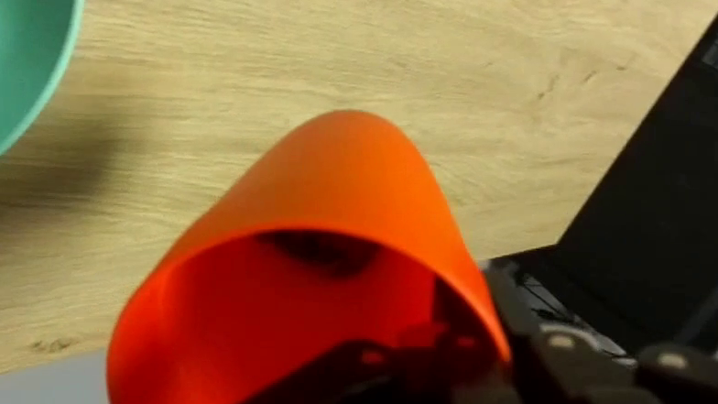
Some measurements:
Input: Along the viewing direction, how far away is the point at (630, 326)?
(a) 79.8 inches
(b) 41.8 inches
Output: b
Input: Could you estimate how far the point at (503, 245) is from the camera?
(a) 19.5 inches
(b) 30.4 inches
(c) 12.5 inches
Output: b
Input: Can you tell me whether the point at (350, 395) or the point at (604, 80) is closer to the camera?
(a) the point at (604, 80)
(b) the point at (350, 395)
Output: b
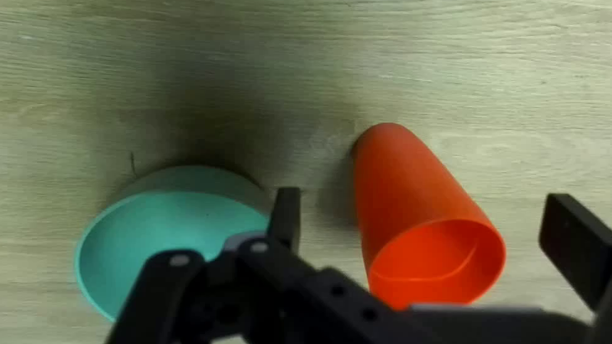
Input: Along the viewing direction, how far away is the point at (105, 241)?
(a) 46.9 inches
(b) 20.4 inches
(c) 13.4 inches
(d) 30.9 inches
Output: c
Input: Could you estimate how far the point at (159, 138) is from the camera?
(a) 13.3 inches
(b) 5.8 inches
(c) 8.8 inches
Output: a
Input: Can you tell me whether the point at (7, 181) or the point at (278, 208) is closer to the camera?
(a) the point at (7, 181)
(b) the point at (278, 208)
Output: b
